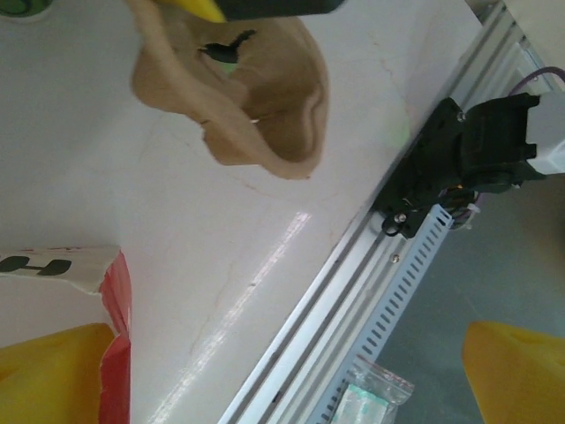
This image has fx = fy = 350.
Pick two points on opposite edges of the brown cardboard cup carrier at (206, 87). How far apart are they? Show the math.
Physical span ≈ 9.5 cm
Edges: (133, 78), (327, 102)
Span in the image = √((327 - 133)² + (102 - 78)²) = 195 px
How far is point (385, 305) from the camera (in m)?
0.422
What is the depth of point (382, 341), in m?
0.419
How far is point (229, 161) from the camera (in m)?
0.160
